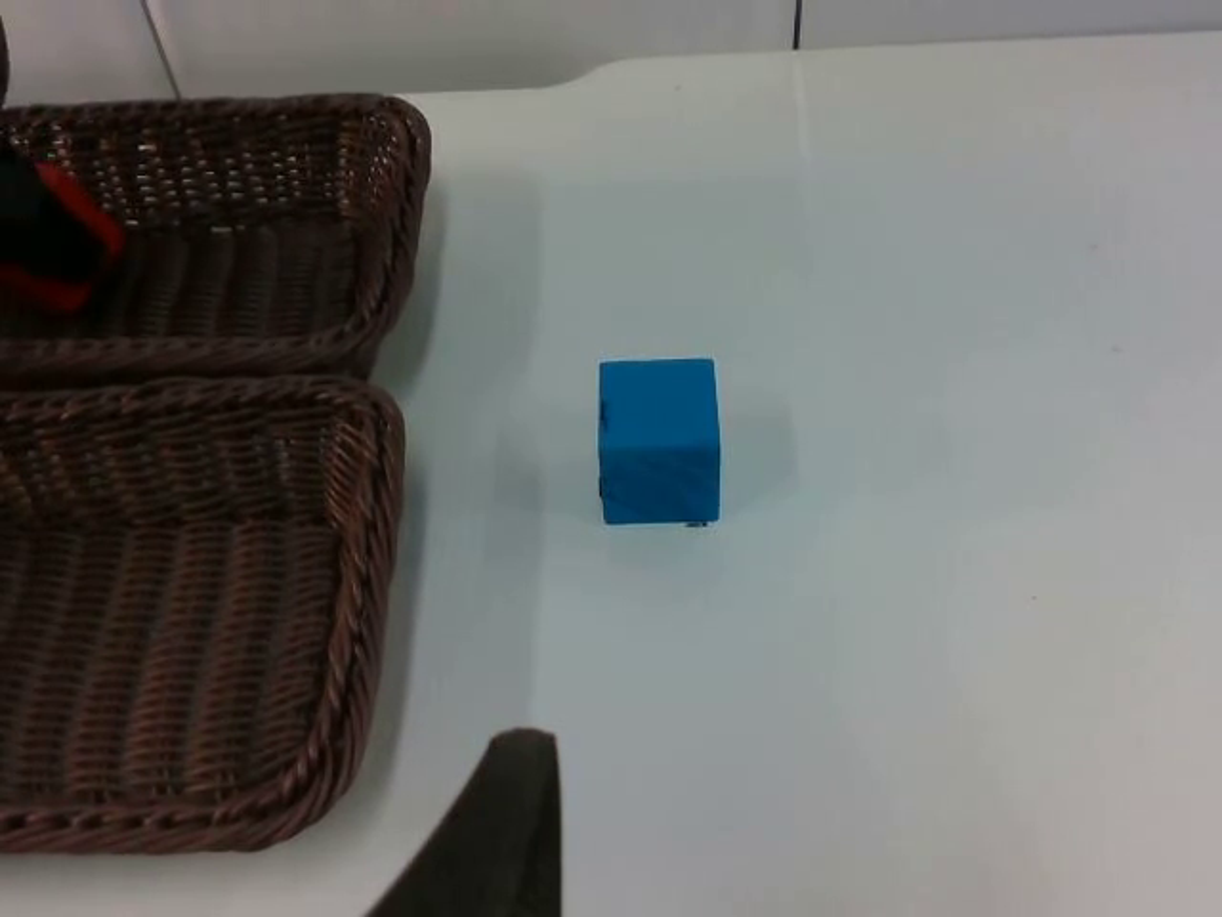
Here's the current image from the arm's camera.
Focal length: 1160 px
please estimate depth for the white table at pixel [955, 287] 56.9 cm
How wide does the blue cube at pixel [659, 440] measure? 4.8 cm
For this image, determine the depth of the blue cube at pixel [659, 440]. 45.2 cm
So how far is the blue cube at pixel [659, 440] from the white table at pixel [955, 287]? 20.5 cm
